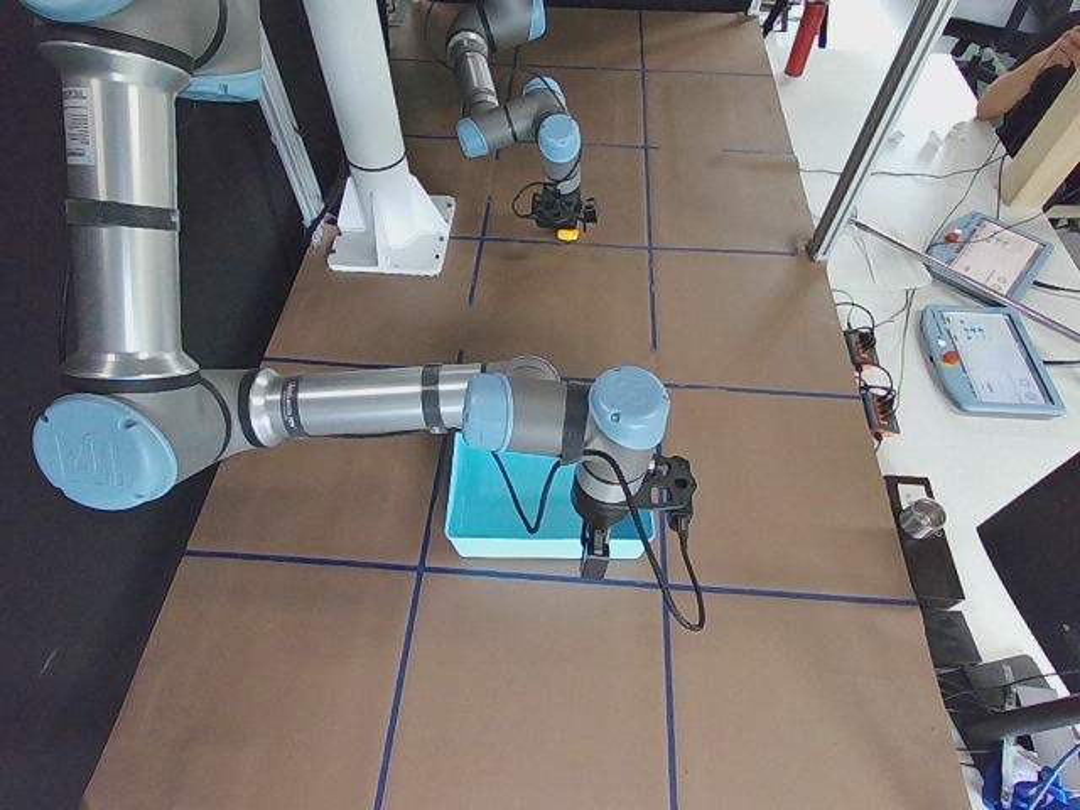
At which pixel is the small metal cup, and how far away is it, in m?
(922, 517), 1.086 m
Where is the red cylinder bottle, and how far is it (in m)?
(804, 41), 2.026 m
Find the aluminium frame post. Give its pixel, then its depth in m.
(927, 26), 1.018 m
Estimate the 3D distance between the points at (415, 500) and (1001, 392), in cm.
123.3
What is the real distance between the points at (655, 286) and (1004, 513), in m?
0.764
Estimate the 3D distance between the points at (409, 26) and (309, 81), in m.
1.113
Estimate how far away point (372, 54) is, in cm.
110.4
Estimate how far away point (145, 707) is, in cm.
90.9
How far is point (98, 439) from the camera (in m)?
0.560
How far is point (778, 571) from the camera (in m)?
1.022
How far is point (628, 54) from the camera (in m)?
1.972
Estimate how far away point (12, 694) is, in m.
0.816
